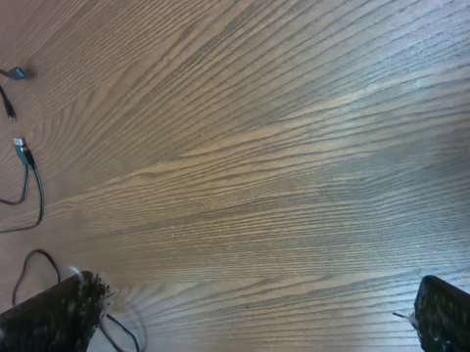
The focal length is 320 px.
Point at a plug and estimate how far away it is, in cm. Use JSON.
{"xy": [23, 153], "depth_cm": 53.0}
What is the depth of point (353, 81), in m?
0.26
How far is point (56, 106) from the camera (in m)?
0.47
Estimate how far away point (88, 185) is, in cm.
47.8
